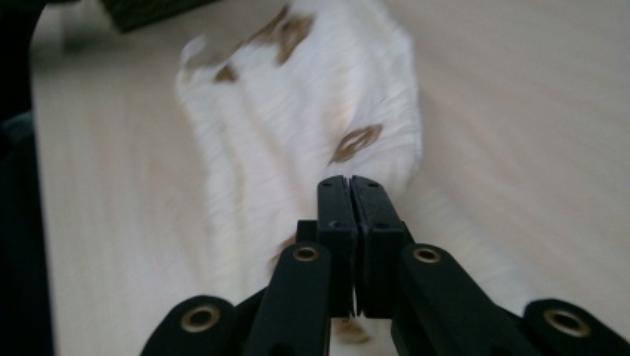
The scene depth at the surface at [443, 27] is 10.7 inches.
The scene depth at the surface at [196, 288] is 6.4 inches.
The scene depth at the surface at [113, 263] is 6.9 inches.
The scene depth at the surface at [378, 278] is 3.0 inches.
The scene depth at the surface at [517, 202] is 6.7 inches.
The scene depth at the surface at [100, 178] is 8.4 inches.
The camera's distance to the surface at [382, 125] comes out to 6.4 inches.
